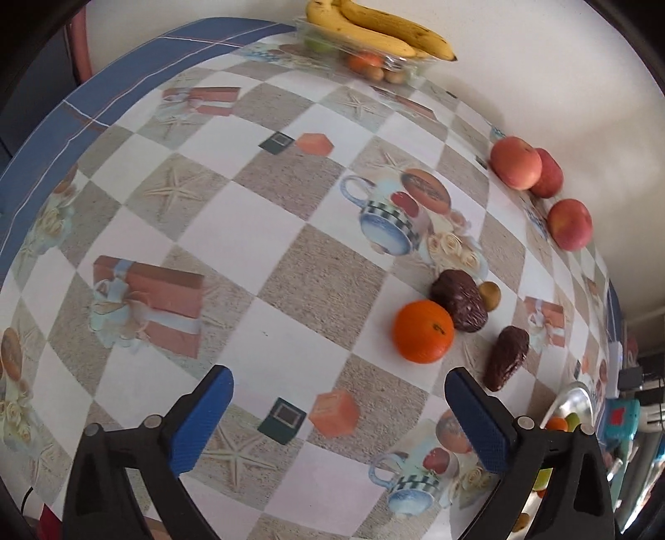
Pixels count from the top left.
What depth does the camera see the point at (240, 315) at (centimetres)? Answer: It's roughly 14.1 cm from the lens.
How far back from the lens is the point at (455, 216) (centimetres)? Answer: 20.5 cm from the camera.
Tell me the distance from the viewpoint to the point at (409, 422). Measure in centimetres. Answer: 15.0 cm, roughly.
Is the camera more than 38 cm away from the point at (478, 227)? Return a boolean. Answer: False
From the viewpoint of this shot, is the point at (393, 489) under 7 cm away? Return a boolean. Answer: False
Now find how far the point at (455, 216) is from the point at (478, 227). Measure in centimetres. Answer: About 2.8 cm.
